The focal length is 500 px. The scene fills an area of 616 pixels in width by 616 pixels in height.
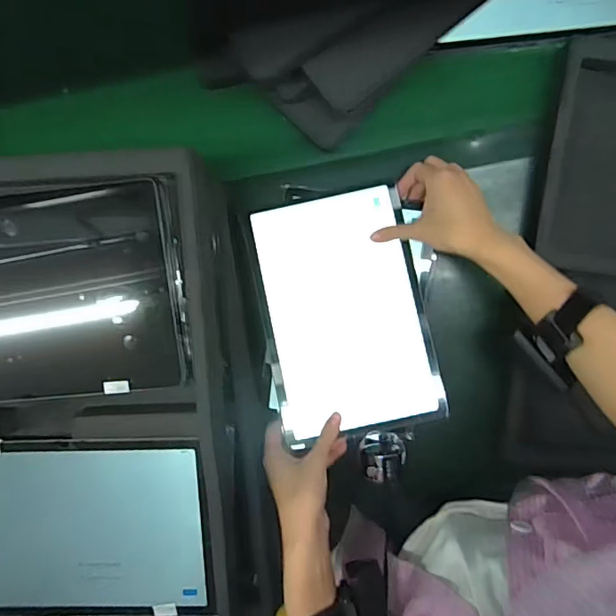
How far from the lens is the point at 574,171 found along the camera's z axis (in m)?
0.504

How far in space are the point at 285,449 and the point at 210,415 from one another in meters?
0.124

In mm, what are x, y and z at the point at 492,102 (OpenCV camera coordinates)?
(194, -216, 510)

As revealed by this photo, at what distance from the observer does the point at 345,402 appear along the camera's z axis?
51.4 centimetres

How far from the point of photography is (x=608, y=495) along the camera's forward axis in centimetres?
46.6

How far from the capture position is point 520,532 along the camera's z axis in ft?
1.422

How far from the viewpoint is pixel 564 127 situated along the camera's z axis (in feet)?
1.600

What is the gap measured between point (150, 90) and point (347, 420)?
1.367 feet

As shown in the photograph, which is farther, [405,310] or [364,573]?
[405,310]

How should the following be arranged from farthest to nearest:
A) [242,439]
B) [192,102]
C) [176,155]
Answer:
[192,102] > [242,439] > [176,155]

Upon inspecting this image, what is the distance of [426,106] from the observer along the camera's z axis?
0.536 m

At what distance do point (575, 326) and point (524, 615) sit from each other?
21.6 centimetres

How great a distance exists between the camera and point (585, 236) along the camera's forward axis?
508 millimetres

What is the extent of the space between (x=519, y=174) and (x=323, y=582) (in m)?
0.453

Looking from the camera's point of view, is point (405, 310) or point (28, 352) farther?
point (405, 310)

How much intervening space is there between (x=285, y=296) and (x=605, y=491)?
0.379 m

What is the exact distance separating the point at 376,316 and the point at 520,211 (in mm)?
203

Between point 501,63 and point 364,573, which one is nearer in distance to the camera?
point 364,573

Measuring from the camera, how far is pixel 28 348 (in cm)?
43.1

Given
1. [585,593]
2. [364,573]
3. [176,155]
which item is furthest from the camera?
[364,573]

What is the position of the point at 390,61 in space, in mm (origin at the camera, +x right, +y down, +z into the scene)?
(82, -240, 482)

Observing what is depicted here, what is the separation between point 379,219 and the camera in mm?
523

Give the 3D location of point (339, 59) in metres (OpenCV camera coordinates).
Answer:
(0.031, -0.236, 0.474)
